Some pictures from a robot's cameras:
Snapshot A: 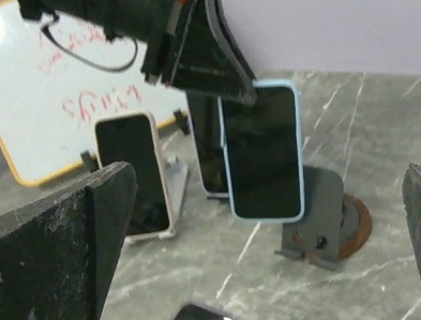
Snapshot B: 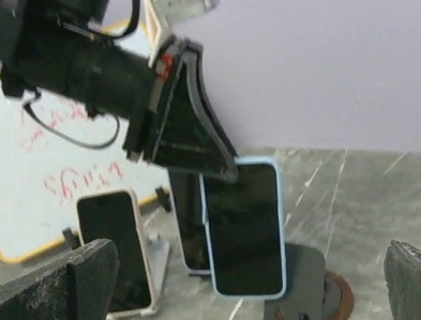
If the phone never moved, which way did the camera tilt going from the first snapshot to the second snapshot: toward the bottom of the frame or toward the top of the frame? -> Toward the top of the frame
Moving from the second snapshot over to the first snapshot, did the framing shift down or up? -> Down
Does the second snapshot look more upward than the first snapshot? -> Yes
